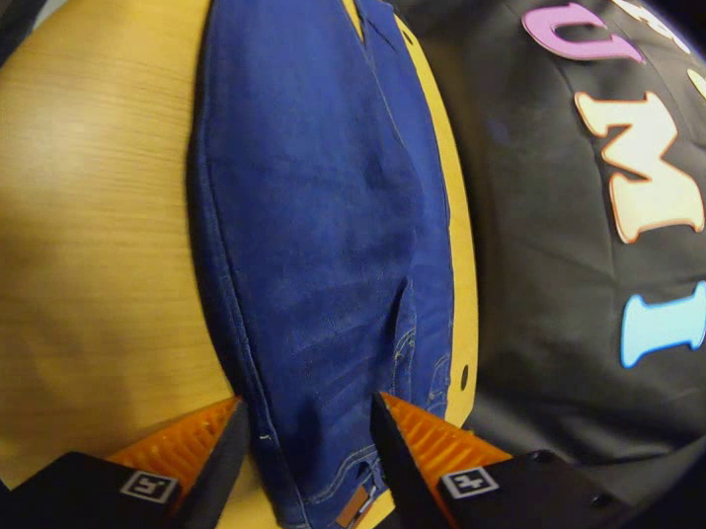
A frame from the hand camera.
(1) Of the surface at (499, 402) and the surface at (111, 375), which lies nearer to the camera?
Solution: The surface at (111, 375).
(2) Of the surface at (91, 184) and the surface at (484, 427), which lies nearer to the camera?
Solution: The surface at (91, 184).
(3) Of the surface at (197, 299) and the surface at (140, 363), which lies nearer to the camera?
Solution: The surface at (140, 363).
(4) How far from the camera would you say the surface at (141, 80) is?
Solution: 0.078m.
